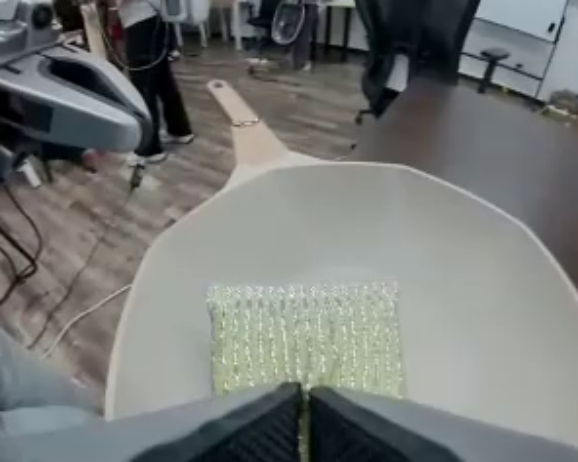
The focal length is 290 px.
Need depth of the point at (71, 174) from the camera. Report lengths in feet. Digits only.
5.9
Tell me: the point at (219, 75) or the cloth near (307, 332), which is nearer the camera?
cloth near (307, 332)
What distance is the point at (375, 106) from the camera at? Report lengths in feet. Digits only.
4.6
Order the point at (239, 47) and the point at (317, 250) by distance to the camera: which is closest?
point at (317, 250)
What's the camera's distance to the point at (122, 229)? Report lengths in feet. Digits only.
4.8
Let me know the depth of the point at (454, 363). Report lengths in feet. Digits only.
0.7
